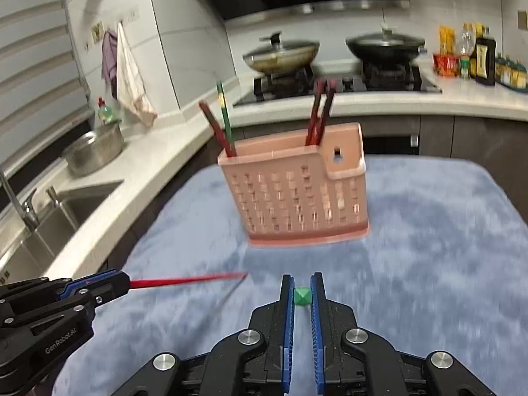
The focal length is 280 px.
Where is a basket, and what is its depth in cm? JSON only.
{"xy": [297, 195], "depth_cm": 35.5}
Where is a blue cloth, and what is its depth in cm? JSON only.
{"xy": [448, 270], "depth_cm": 30.7}
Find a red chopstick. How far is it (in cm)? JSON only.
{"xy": [204, 106], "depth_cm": 35.1}
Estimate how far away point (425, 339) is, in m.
0.248
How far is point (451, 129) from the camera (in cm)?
78.6
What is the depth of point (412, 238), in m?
0.363
